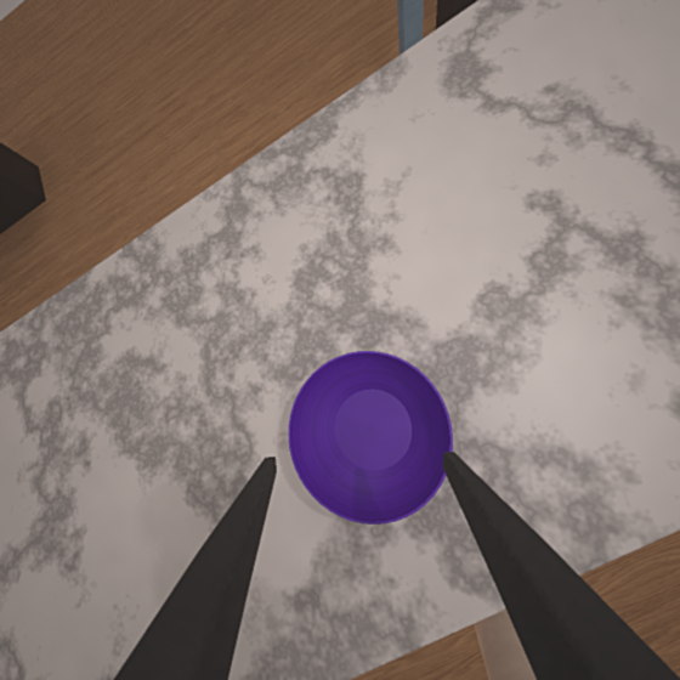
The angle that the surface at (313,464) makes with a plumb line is 32°.
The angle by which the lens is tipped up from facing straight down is 19°.
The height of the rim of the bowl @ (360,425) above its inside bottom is 4.1 centimeters.
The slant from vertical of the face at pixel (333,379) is 35°.
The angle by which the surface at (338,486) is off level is 54°.
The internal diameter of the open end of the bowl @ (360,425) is 12.6 centimeters.
